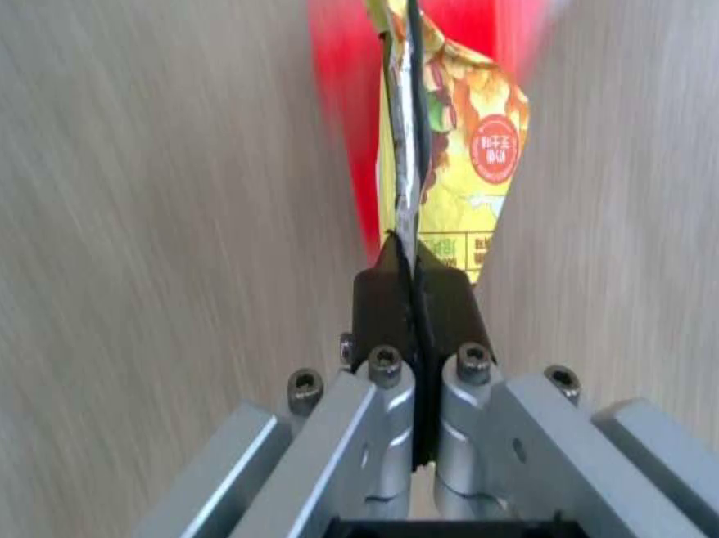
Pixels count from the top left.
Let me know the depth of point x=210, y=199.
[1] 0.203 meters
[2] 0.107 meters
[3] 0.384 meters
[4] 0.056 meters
1
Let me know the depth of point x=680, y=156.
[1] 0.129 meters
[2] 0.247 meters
2
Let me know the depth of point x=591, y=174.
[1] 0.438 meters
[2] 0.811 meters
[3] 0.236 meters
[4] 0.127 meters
3
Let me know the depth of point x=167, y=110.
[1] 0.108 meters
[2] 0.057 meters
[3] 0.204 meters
3
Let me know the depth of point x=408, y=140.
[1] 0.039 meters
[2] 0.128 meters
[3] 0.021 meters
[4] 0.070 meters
2
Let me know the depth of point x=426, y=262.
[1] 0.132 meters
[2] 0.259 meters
1
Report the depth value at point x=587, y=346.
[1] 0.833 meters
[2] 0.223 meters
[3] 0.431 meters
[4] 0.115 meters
2
